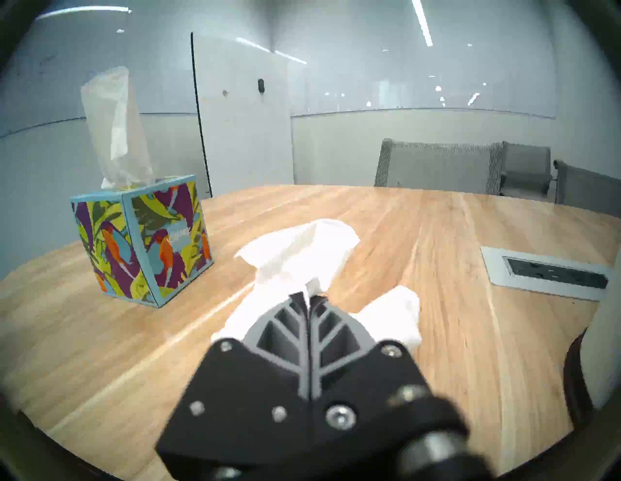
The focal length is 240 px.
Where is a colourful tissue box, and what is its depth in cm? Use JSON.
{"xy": [140, 242], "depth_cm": 22.2}
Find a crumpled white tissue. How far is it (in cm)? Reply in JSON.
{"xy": [302, 255], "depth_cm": 15.0}
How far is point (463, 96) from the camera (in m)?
1.92
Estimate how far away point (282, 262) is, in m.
0.15
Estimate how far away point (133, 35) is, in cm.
131.5
